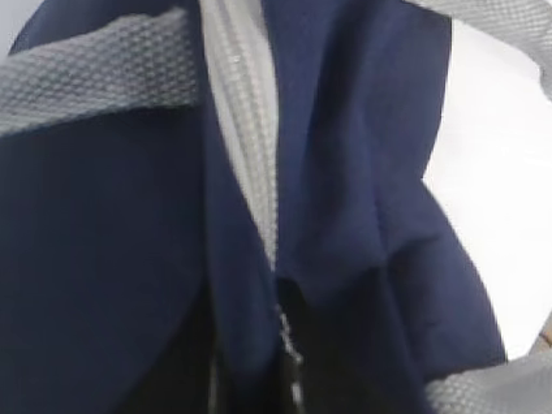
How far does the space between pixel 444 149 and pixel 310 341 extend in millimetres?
309

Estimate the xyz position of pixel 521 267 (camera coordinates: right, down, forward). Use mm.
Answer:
(143, 35, 390)

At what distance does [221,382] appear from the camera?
84 mm

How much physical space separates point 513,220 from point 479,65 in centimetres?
9.7

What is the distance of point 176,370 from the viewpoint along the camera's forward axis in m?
0.086

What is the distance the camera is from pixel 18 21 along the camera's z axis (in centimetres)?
31.4

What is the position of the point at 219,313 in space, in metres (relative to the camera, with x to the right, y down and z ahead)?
(-0.009, 0.016, 0.100)

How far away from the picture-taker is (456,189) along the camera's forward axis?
1.256 ft

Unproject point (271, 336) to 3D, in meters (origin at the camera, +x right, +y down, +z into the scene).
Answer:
(-0.001, 0.019, 0.095)

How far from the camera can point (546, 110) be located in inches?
16.28

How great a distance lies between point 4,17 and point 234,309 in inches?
10.85

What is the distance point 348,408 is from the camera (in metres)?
0.079

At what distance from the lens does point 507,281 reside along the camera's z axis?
38.5 centimetres

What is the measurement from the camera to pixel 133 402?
0.078 m

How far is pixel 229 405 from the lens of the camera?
3.23 inches
